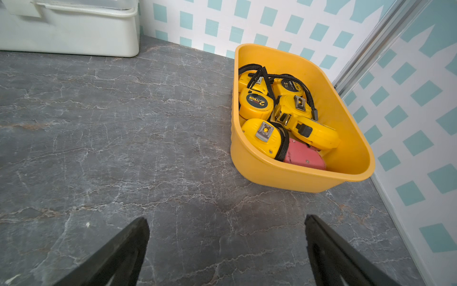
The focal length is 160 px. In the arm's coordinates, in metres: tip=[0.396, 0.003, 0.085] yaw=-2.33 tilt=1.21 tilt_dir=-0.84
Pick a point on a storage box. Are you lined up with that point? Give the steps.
Storage box: pixel (259, 164)
Spot straight below the gripper: (209, 254)
Error right in the picture ≈ 0.038 m
Error up in the picture ≈ 0.063 m
Picture right, in the arm's axes = (cos(yaw), sin(yaw)) = (cos(-2.33), sin(-2.33)) = (-0.688, -0.725)
Picture up, in the arm's axes = (-sin(yaw), cos(yaw)) = (0.725, -0.688)
Move = error right × picture right + error up × picture up = 0.038 × (-0.688, -0.725) + 0.063 × (0.725, -0.688) = (0.020, -0.071) m
Goal = tip + move = (0.396, 0.003) + (0.020, -0.071) = (0.416, -0.068) m
Length of the move = √(0.020² + (-0.071)²) = 0.074 m
Lined up (within 0.02 m)? 0.074 ≥ 0.02, so no
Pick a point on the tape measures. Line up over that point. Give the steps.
Tape measures: pixel (257, 104)
Spot straight below the gripper: (209, 254)
Error right in the picture ≈ 0.059 m
Error up in the picture ≈ 0.184 m
Picture right, in the arm's axes = (cos(yaw), sin(yaw)) = (cos(-2.33), sin(-2.33)) = (-0.688, -0.725)
Picture up, in the arm's axes = (-sin(yaw), cos(yaw)) = (0.725, -0.688)
Move = error right × picture right + error up × picture up = 0.059 × (-0.688, -0.725) + 0.184 × (0.725, -0.688) = (0.093, -0.169) m
Goal = tip + move = (0.396, 0.003) + (0.093, -0.169) = (0.489, -0.166) m
Length of the move = √(0.093² + (-0.169)²) = 0.193 m
Lined up before moving (within 0.02 m)? 0.193 ≥ 0.02, so no
